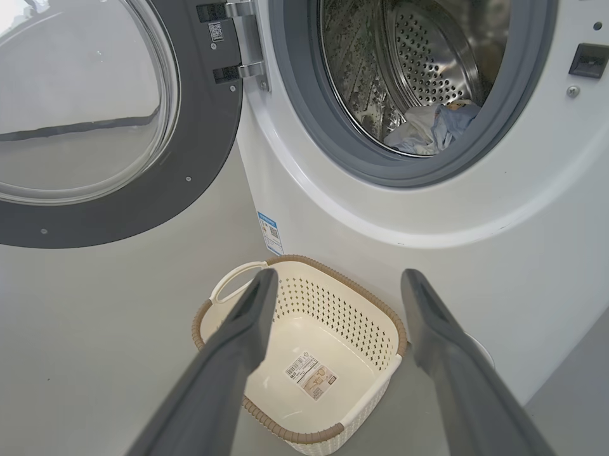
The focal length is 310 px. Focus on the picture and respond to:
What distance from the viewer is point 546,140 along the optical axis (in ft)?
0.75

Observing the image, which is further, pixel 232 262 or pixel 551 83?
pixel 232 262

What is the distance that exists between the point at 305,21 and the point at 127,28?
20.2 centimetres

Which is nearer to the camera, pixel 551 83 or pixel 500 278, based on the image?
pixel 551 83

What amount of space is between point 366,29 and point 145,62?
392mm

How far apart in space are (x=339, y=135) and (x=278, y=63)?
4.74 inches

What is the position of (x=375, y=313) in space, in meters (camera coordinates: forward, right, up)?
(0.440, 0.103, -0.122)

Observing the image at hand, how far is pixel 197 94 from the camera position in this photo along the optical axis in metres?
0.41

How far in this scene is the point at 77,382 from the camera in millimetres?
546

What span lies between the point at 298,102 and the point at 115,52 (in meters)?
0.21

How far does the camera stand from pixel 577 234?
9.03 inches

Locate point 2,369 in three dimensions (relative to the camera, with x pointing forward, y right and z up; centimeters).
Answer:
(58.5, -55.3, -26.0)

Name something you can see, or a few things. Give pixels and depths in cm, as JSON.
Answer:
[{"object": "basket", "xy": [341, 316], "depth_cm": 52.2}, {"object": "washing machine", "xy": [557, 208], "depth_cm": 23.3}]

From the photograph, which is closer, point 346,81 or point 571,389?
point 571,389

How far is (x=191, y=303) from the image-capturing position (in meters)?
0.65

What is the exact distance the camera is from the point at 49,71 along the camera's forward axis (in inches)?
12.73

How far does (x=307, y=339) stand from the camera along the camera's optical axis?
0.55 meters

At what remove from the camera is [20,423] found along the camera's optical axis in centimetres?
49.8
